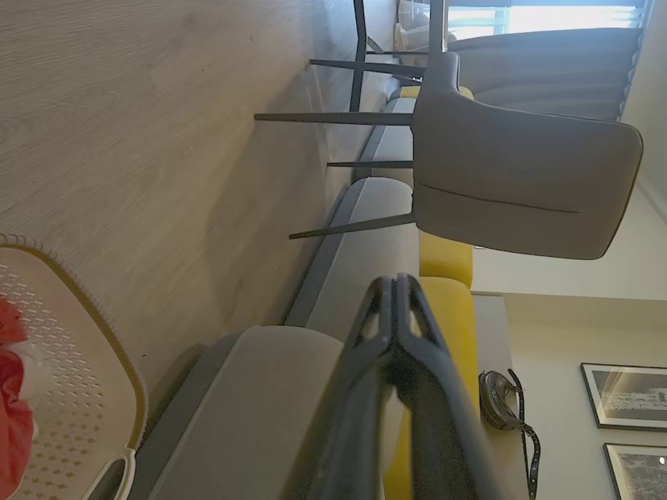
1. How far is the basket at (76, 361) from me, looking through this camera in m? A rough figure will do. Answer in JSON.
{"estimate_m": 0.5}
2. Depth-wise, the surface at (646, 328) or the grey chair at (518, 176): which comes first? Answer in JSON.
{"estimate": "grey chair at (518, 176)"}
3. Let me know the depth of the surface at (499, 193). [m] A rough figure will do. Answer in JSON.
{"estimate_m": 1.0}
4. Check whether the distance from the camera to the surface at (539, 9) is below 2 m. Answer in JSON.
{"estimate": false}
